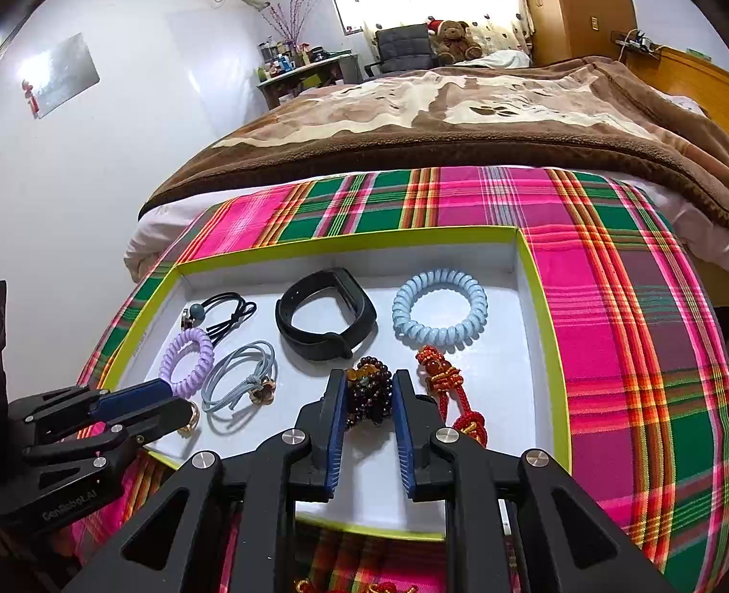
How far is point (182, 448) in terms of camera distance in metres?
0.139

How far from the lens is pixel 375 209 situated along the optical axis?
0.256 meters

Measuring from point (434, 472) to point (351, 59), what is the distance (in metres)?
2.565

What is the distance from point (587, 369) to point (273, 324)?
189 millimetres

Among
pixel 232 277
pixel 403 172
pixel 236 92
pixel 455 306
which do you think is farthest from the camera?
pixel 236 92

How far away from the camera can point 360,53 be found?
185.1cm

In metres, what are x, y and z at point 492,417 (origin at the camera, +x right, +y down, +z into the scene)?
(0.058, 0.054, 0.117)

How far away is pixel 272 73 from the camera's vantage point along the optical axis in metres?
1.831

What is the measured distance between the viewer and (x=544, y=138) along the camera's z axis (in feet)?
1.044

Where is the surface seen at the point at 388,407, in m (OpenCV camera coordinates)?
(0.010, 0.046, 0.116)

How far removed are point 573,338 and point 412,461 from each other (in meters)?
0.119

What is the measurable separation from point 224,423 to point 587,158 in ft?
1.608

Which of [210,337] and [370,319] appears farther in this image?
[210,337]

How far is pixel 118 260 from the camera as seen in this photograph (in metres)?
1.055

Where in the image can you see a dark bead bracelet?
[369,391]

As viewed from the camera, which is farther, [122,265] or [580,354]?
[122,265]

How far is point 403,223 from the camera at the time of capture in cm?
23.2

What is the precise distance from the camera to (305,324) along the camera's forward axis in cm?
18.2

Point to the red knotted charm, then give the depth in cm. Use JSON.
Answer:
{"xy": [442, 389], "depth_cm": 12.6}
